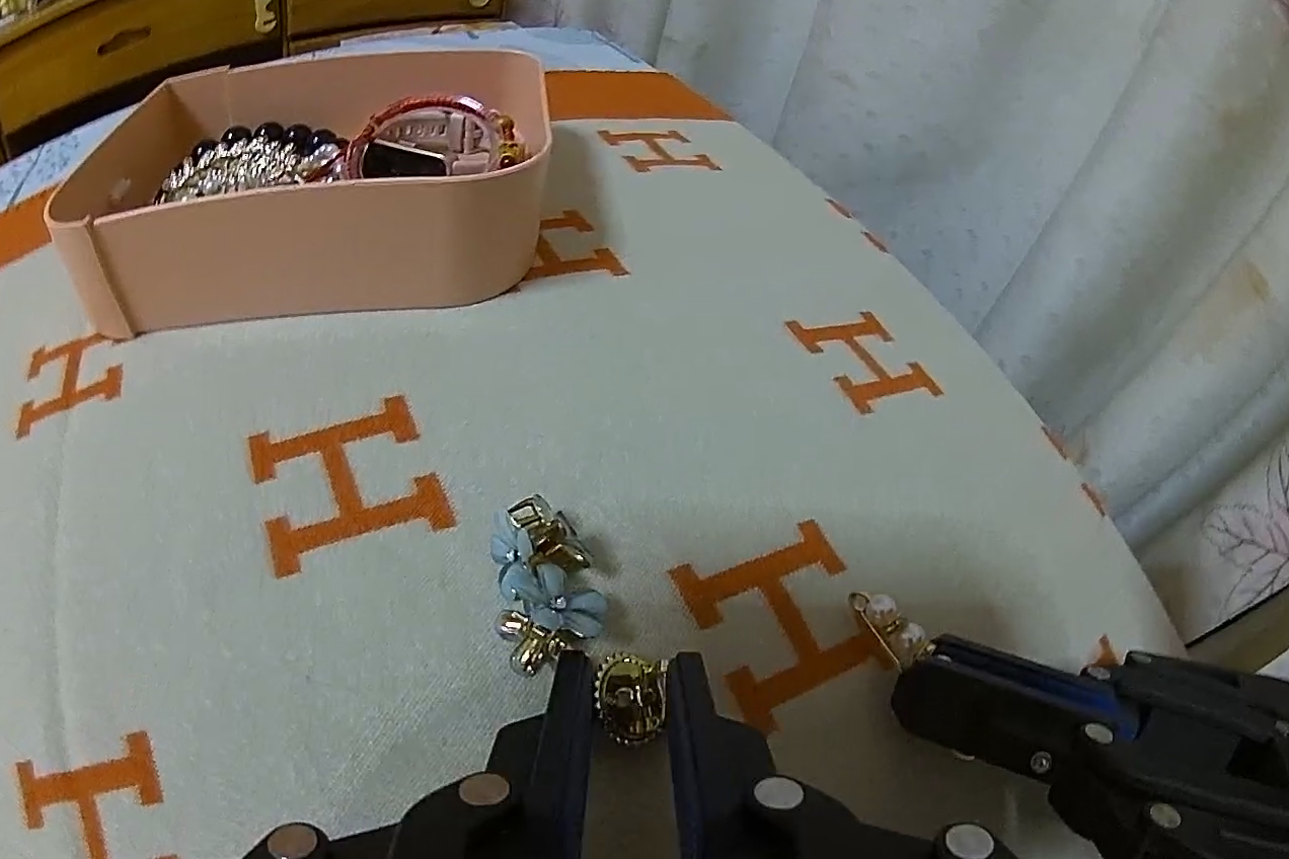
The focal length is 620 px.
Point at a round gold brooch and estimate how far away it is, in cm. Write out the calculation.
Position in the image: (630, 702)
Edges: (628, 745), (632, 653)
Span in the image = √((632 - 628)² + (745 - 653)²) = 92 px
Real span ≈ 1.9 cm
Distance = focal length · real span / span in the image = 620 · 1.9 / 92 = 12.8 cm
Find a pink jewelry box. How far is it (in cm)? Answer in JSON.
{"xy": [319, 236], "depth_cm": 14.7}
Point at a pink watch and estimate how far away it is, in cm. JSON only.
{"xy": [431, 140], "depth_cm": 18.7}
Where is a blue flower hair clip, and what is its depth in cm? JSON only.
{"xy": [544, 580], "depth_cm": 13.0}
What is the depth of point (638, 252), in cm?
21.1
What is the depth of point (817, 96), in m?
0.325
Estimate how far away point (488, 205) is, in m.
0.154
